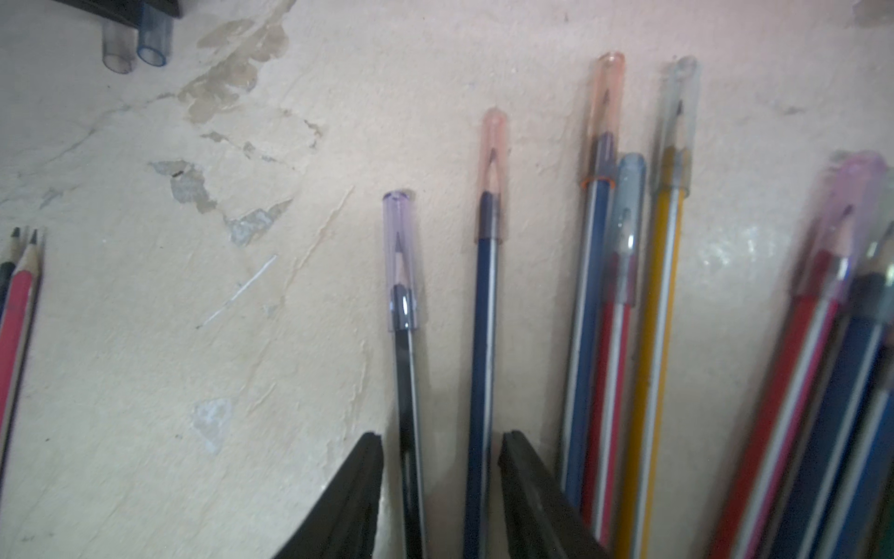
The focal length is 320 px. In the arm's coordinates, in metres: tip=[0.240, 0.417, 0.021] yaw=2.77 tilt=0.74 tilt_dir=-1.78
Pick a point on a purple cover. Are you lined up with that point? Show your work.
Purple cover: at (400, 252)
Spot straight below the gripper: (446, 451)
Gap right in the image: about -0.017 m
Gap up in the image: about 0.063 m
Image right, in the arm's axes = (cos(yaw), sin(yaw)) = (cos(2.77), sin(2.77)) = (-0.932, 0.363)
Image up, in the arm's axes = (-sin(yaw), cos(yaw)) = (-0.363, -0.932)
Move = gap right * image right + gap up * image up = -0.017 * (-0.932, 0.363) + 0.063 * (-0.363, -0.932) = (-0.007, -0.065) m
Target = tip + move = (0.240, 0.417) + (-0.007, -0.065) = (0.233, 0.352) m
Distance to move = sqrt((-0.007)^2 + (-0.065)^2) = 0.065 m
Lined up (within 0.02 m)? 0.065 >= 0.02, so no
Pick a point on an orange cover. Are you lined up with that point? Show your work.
Orange cover: at (493, 169)
Spot straight below the gripper: (446, 451)
Gap right in the image: about 0.018 m
Gap up in the image: about 0.092 m
Image right, in the arm's axes = (cos(yaw), sin(yaw)) = (cos(2.77), sin(2.77)) = (-0.932, 0.363)
Image up, in the arm's axes = (-sin(yaw), cos(yaw)) = (-0.363, -0.932)
Move = gap right * image right + gap up * image up = 0.018 * (-0.932, 0.363) + 0.092 * (-0.363, -0.932) = (-0.050, -0.079) m
Target = tip + move = (0.240, 0.417) + (-0.050, -0.079) = (0.190, 0.338) m
Distance to move = sqrt((-0.050)^2 + (-0.079)^2) = 0.093 m
Lined up (within 0.02 m)? 0.093 >= 0.02, so no
